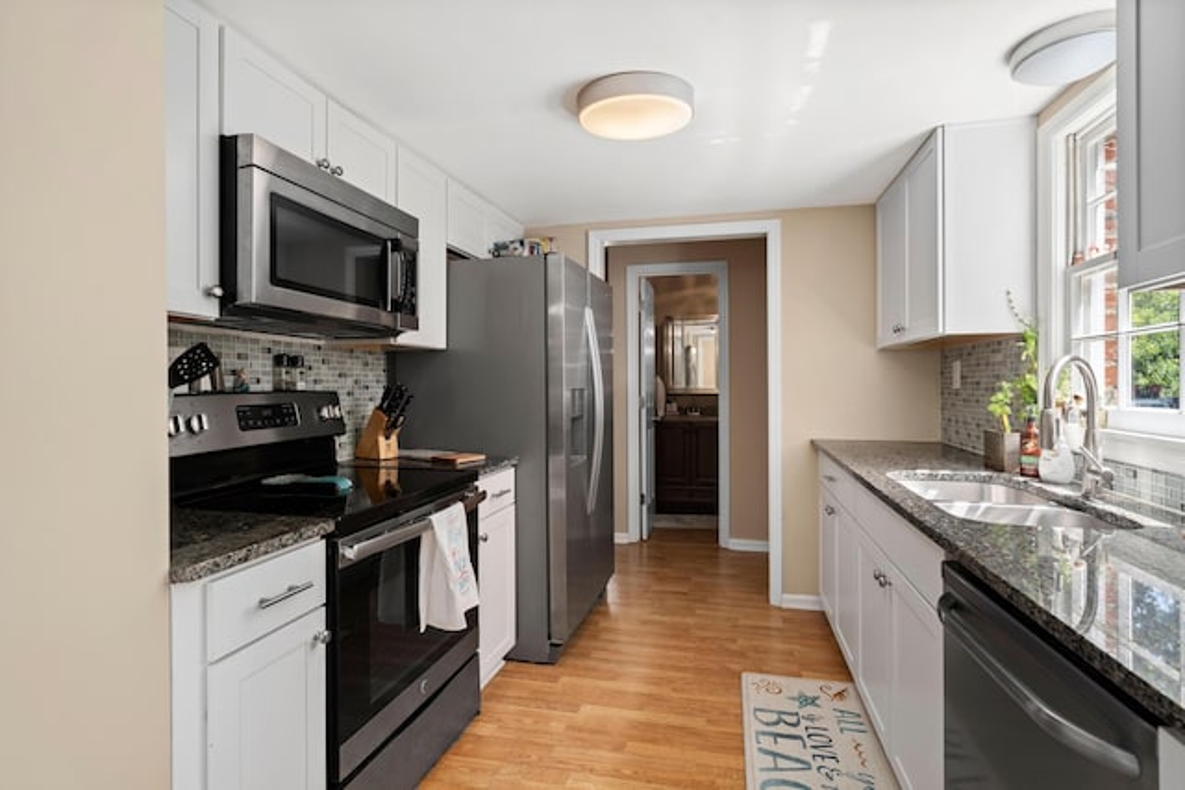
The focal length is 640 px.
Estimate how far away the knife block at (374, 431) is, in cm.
258.6
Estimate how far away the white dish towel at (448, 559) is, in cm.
197.5
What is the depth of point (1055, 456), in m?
2.04
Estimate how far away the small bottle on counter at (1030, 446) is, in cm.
223.9
